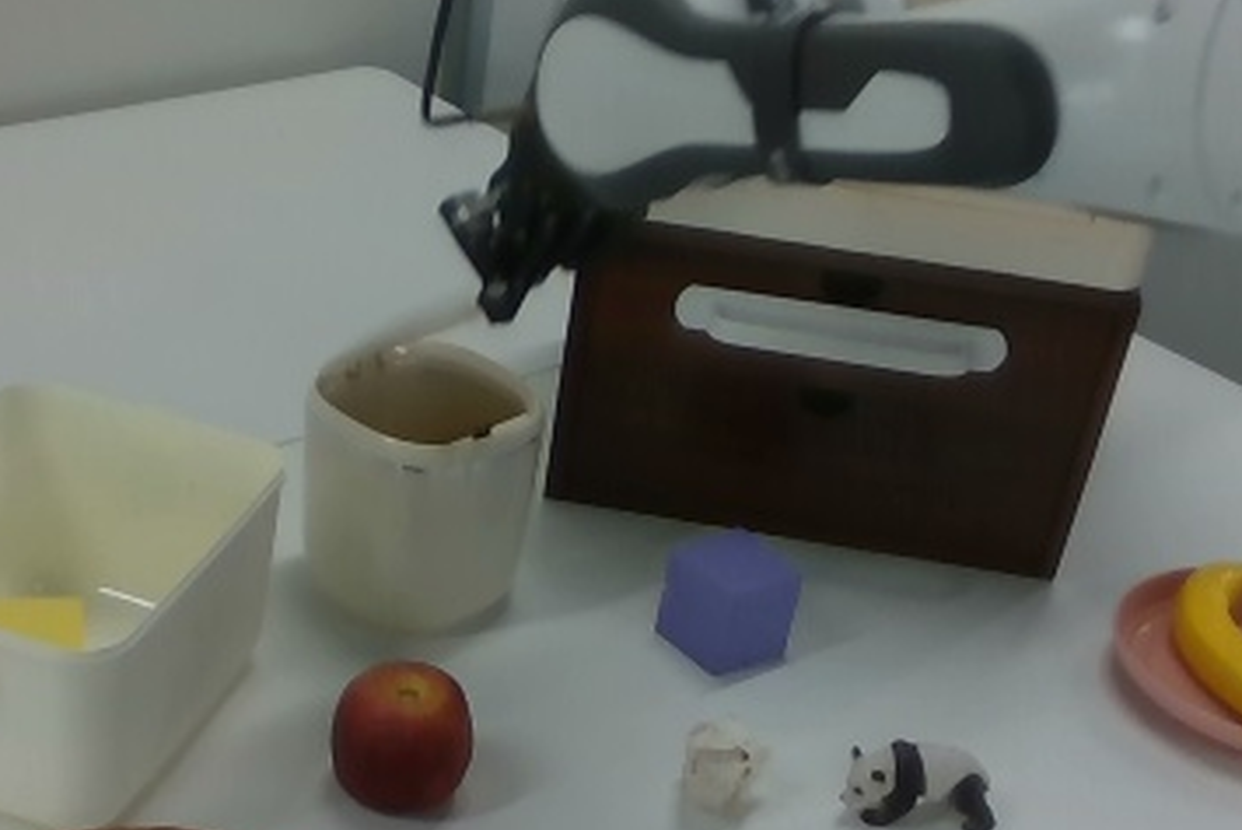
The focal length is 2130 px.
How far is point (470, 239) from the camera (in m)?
1.13
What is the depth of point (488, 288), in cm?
120.3
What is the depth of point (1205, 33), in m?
0.73
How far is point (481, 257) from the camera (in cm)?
115.0
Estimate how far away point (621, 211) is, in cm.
117.5
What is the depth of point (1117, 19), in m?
0.76
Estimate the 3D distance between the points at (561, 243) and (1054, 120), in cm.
42.2
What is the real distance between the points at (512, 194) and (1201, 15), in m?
0.44
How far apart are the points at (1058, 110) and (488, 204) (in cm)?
40.7
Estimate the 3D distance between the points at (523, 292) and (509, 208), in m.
0.09
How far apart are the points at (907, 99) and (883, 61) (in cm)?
1.8
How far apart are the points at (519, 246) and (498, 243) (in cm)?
2.3
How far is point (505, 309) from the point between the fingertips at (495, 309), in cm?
1.7
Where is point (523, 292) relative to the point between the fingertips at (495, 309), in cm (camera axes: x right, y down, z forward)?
1.5, -0.7, -2.4
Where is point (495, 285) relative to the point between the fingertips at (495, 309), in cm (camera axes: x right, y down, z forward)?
-0.1, -1.0, -3.0
